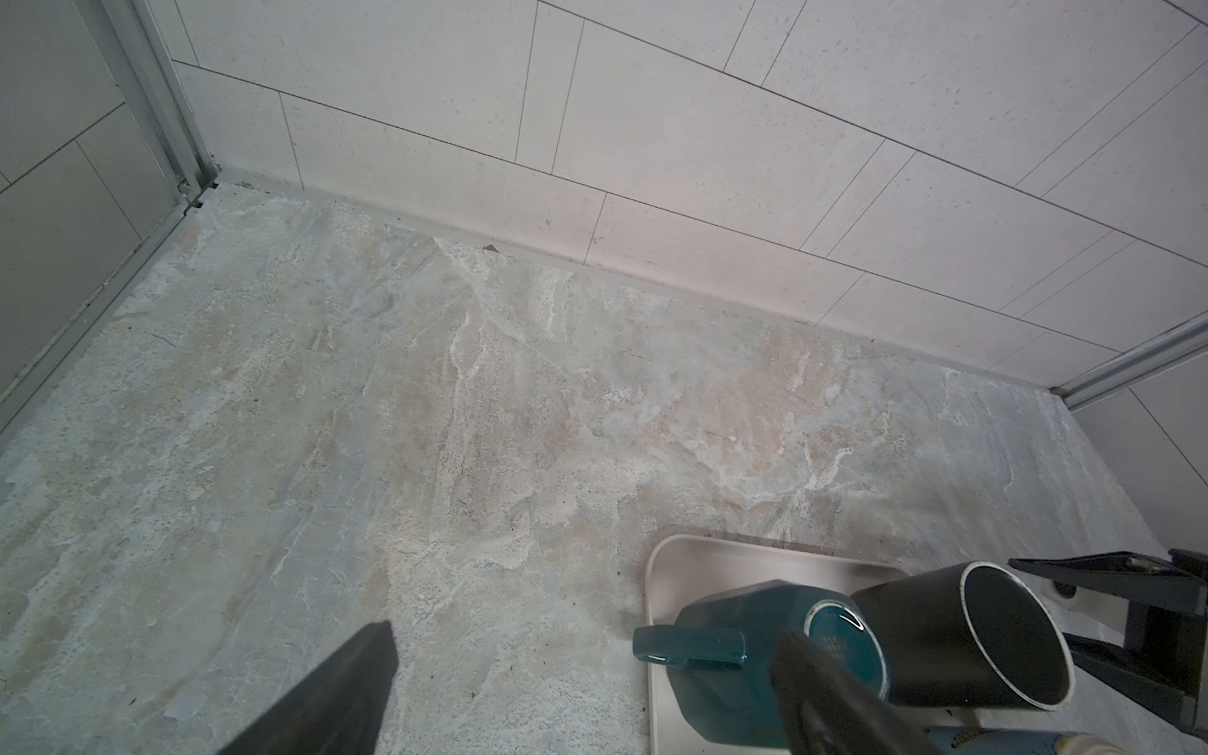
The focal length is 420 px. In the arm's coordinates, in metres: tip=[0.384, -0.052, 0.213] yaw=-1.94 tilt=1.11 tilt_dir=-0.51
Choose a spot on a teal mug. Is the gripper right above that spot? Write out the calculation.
Teal mug: at (715, 651)
Where the gripper would land: (486, 698)
Error right in the picture ≈ 0.113 m
Error up in the picture ≈ 0.017 m
Picture right, in the arm's axes = (cos(yaw), sin(yaw)) = (cos(-1.94), sin(-1.94)) = (-0.361, -0.933)
Picture up, in the arm's axes = (-sin(yaw), cos(yaw)) = (0.933, -0.361)
Move = error right * picture right + error up * picture up = 0.113 * (-0.361, -0.933) + 0.017 * (0.933, -0.361) = (-0.025, -0.112) m
New position = tip + move = (0.384, -0.052) + (-0.025, -0.112) = (0.359, -0.164) m
Length of the move = sqrt((-0.025)^2 + (-0.112)^2) = 0.115 m
Lined up (within 0.02 m)? 0.115 >= 0.02, so no
